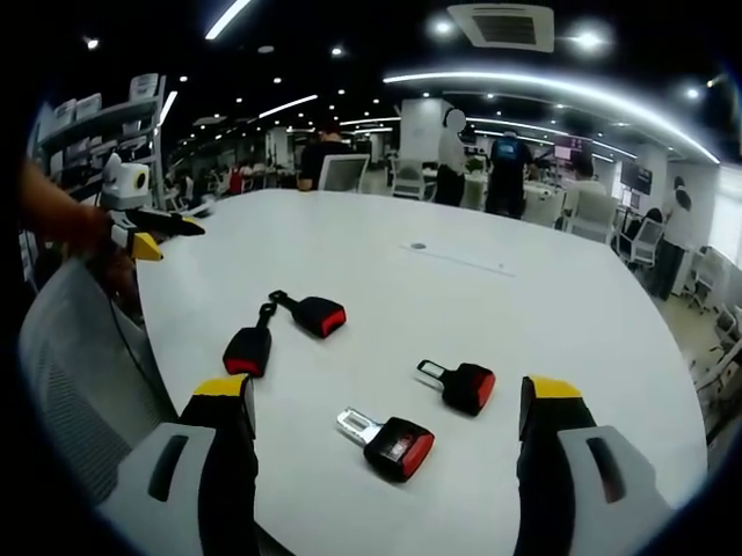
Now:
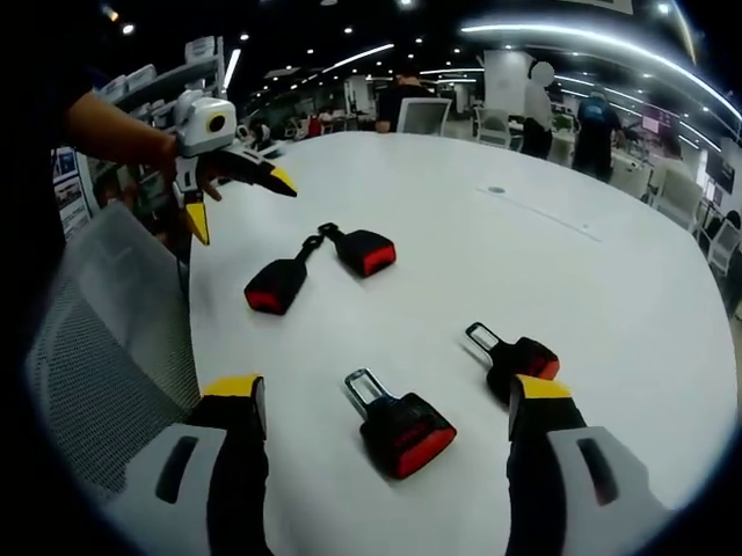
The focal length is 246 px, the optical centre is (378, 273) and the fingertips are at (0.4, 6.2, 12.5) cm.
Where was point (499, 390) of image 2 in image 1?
[458, 405]
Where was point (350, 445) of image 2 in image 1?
[357, 467]
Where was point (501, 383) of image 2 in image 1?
[458, 399]
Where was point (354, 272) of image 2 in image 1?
[313, 334]
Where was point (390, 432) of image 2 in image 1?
[387, 446]
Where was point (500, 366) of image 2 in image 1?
[449, 388]
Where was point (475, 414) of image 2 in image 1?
[442, 425]
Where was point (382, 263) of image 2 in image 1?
[335, 324]
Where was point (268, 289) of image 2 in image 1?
[244, 355]
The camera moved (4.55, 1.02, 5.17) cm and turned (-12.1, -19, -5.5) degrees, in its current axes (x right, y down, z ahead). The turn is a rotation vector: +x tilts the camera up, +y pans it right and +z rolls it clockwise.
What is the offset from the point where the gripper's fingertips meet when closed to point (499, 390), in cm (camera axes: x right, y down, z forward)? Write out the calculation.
In image 1: (458, 405)
Lens distortion: too large to triangulate
Estimated depth ≈ 15.4 cm
Right of the camera ≈ 9.1 cm
Down from the camera ≈ 8.9 cm
Offset = (right, down, depth) - fingertips = (9.1, 8.9, 15.4) - (0.4, 6.2, 12.5) = (8.7, 2.7, 2.9) cm
Would closing now pinch that exact spot? no
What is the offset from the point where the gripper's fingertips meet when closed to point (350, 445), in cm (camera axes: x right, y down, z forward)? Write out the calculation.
In image 1: (357, 467)
Lens distortion: too large to triangulate
Estimated depth ≈ 13.9 cm
Right of the camera ≈ -2.0 cm
Down from the camera ≈ 11.9 cm
Offset = (right, down, depth) - fingertips = (-2.0, 11.9, 13.9) - (0.4, 6.2, 12.5) = (-2.4, 5.7, 1.4) cm
Would closing now pinch that exact spot? no
